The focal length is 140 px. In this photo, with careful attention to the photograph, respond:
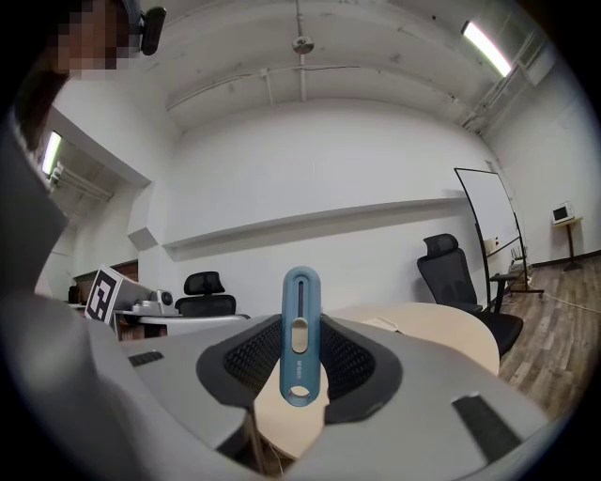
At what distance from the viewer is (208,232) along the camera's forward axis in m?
0.97

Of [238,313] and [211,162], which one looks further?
[211,162]

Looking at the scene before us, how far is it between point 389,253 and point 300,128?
1427 millimetres

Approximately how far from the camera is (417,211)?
44.11 inches

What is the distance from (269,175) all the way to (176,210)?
0.92 meters

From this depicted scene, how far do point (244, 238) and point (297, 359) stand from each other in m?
1.13

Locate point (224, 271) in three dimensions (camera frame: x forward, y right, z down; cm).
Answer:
(106.2, -62.7, 25.2)

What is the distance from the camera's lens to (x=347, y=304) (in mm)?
997

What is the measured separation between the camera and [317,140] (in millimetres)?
1133

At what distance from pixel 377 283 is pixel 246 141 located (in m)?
1.73

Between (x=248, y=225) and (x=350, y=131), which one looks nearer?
(x=248, y=225)

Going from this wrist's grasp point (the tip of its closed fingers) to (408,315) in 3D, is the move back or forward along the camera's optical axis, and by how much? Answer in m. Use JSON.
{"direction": "forward", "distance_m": 0.471}

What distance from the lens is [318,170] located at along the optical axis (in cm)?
105.9

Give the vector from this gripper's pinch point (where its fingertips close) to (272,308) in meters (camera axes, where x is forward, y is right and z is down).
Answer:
(0.899, -0.211, 0.460)

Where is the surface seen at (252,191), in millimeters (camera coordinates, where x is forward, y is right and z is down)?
(1032, -384, -390)

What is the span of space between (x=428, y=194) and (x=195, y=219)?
204.7 centimetres

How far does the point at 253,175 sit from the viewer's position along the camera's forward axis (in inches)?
41.88

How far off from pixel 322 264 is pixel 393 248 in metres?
0.63

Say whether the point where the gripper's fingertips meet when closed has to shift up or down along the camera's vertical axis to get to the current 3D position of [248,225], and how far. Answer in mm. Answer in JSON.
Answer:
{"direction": "up", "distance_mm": 167}

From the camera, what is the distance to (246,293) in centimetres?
102.9

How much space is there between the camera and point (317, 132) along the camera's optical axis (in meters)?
1.16

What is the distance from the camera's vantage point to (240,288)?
3.399ft

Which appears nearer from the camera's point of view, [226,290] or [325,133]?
[226,290]

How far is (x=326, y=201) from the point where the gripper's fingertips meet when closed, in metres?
0.97

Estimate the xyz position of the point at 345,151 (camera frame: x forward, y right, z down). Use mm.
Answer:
(1102, 387, -795)
